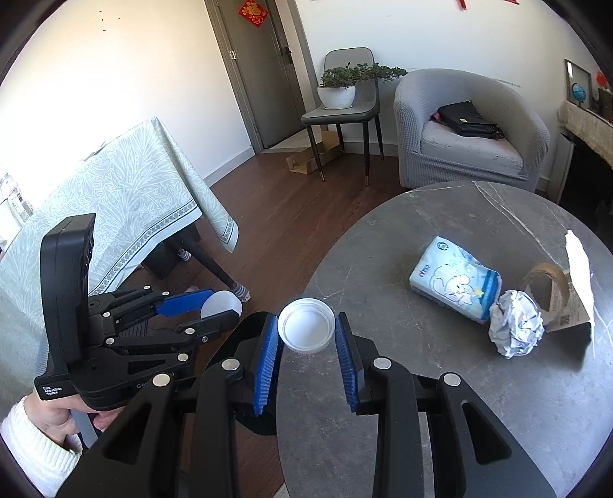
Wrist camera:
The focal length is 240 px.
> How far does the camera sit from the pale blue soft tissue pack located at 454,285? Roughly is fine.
15 centimeters
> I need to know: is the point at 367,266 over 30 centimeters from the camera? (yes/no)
no
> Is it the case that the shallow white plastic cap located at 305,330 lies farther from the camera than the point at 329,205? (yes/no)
no
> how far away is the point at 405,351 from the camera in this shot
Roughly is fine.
15 centimeters
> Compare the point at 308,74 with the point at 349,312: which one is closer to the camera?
the point at 349,312
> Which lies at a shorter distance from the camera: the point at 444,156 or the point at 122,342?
the point at 122,342
